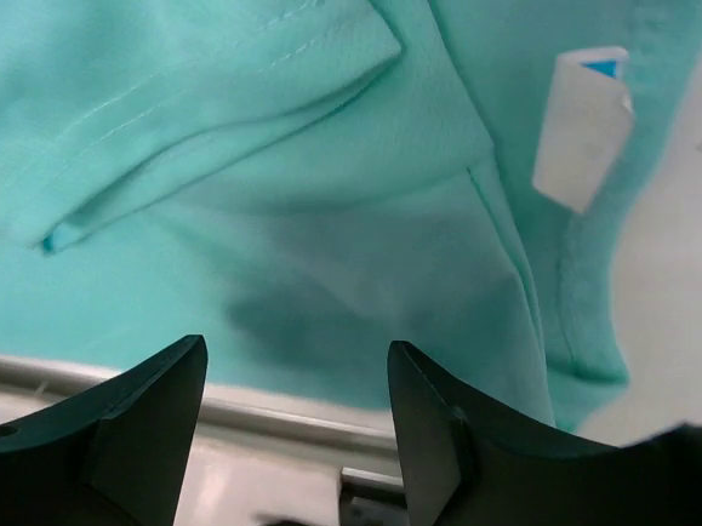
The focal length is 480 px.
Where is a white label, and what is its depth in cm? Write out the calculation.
Pixel: (583, 127)
Edges: (569, 207), (605, 48)
Apparent size = sqrt((605 - 569)^2 + (207 - 48)^2) = 163 px
Physical size: about 3.5 cm
Distance = focal length * physical size / apparent size = 480 * 3.5 / 163 = 10.3 cm
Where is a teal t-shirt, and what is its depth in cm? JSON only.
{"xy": [290, 278], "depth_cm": 16.2}
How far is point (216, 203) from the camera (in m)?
0.150
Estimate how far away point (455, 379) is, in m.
0.107
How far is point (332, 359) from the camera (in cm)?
18.7
